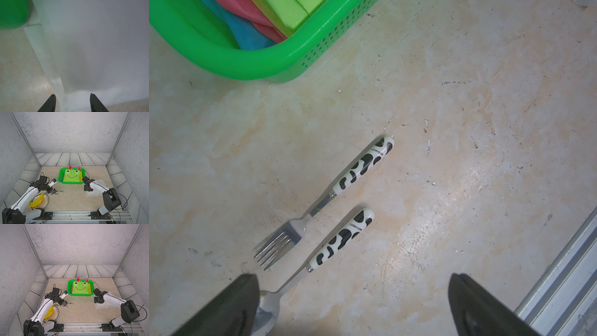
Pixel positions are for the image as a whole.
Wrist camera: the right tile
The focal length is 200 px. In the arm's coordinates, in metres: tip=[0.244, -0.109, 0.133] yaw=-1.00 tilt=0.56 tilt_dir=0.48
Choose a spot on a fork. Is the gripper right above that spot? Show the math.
Fork: at (345, 179)
Going straight down, the gripper lands at: (339, 223)
Offset right in the picture ~ 0.006 m
Offset up in the picture ~ 0.043 m
Picture right, in the arm's axes = (cos(yaw), sin(yaw)) = (cos(-1.00), sin(-1.00)) = (0.540, -0.841)
Picture up, in the arm's axes = (-sin(yaw), cos(yaw)) = (0.841, 0.540)
Move = offset right * picture right + offset up * picture up = 0.006 * (0.540, -0.841) + 0.043 * (0.841, 0.540) = (0.039, 0.018) m
New position = tip + move = (0.244, -0.109) + (0.039, 0.018) = (0.283, -0.091) m
Distance to move = sqrt(0.039**2 + 0.018**2) = 0.043 m
Lined up (within 0.02 m)? 0.043 >= 0.02, so no
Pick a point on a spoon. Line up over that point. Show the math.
Spoon: at (340, 240)
Going straight down, the gripper lands at: (339, 223)
Offset right in the picture ~ -0.001 m
Offset up in the picture ~ -0.014 m
Picture right, in the arm's axes = (cos(yaw), sin(yaw)) = (cos(-1.00), sin(-1.00)) = (0.540, -0.841)
Picture up, in the arm's axes = (-sin(yaw), cos(yaw)) = (0.841, 0.540)
Move = offset right * picture right + offset up * picture up = -0.001 * (0.540, -0.841) + (-0.014) * (0.841, 0.540) = (-0.012, -0.007) m
New position = tip + move = (0.244, -0.109) + (-0.012, -0.007) = (0.232, -0.116) m
Distance to move = sqrt((-0.012)**2 + (-0.007)**2) = 0.014 m
Lined up before the move (within 0.02 m)? 0.014 < 0.02, so yes
